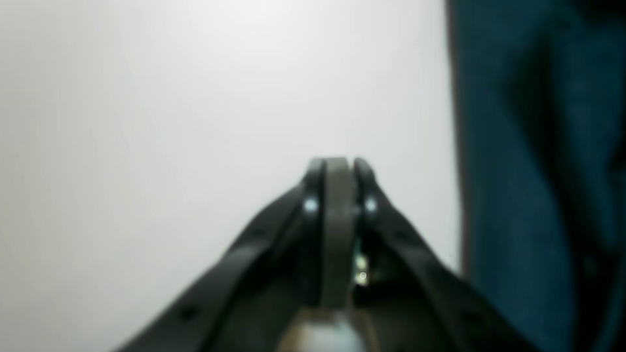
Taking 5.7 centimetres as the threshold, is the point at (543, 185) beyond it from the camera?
yep

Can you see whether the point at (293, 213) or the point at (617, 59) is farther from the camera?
the point at (617, 59)

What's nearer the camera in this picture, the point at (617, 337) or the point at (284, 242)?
the point at (284, 242)

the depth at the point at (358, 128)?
approx. 12.0 centimetres

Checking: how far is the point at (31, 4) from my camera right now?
approx. 11.0 centimetres

